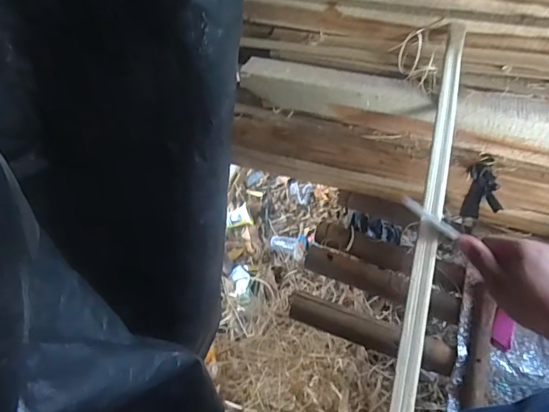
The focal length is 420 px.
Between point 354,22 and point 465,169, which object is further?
point 354,22

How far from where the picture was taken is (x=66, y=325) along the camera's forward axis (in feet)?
1.175

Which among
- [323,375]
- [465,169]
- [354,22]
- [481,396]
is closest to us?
[481,396]

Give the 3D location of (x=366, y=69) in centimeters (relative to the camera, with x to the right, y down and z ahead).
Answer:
(13.5, -20.1, 61.8)

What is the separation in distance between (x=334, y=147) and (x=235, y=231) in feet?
2.280

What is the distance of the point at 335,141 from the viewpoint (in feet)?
2.105

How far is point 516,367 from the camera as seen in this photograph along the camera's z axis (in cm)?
53.3

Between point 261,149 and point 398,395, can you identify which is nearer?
point 398,395

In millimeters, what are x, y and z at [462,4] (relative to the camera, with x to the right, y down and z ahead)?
(265, -284, 590)

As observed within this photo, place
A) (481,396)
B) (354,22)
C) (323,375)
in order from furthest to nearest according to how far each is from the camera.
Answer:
(323,375) > (354,22) > (481,396)

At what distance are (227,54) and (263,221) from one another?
0.952 meters

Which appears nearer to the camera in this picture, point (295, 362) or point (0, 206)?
point (0, 206)

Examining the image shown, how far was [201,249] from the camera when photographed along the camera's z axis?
0.452 metres

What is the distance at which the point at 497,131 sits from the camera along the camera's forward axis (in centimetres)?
54.3

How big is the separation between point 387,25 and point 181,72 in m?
0.422

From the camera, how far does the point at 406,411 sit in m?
0.371

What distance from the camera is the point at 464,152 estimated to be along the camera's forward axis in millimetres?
608

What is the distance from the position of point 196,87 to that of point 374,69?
0.349m

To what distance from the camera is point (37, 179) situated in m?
0.358

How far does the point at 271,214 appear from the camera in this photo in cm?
129.8

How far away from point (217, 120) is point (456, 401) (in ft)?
1.462

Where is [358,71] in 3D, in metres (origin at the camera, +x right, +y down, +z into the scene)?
(0.123, -0.199, 0.619)

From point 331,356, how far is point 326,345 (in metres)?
0.032
